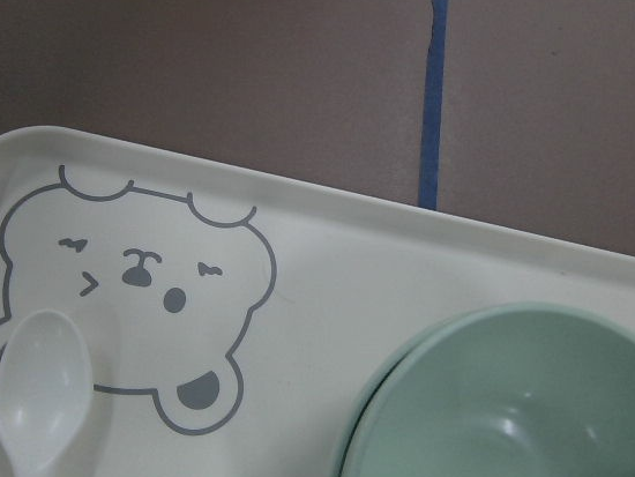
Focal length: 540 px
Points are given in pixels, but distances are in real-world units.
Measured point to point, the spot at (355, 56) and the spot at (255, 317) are 15.0 centimeters apart.
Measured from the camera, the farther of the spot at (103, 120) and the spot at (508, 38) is the spot at (508, 38).
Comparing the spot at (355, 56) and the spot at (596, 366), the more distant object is the spot at (355, 56).
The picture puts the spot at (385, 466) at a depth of 19.1 centimeters.
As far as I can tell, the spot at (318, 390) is 22.5 centimeters from the camera.
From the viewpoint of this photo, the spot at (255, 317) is 22.9 centimeters away.
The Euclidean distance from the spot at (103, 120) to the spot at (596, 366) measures 22.6 centimeters.
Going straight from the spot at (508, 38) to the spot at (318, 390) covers 23.0 centimeters.
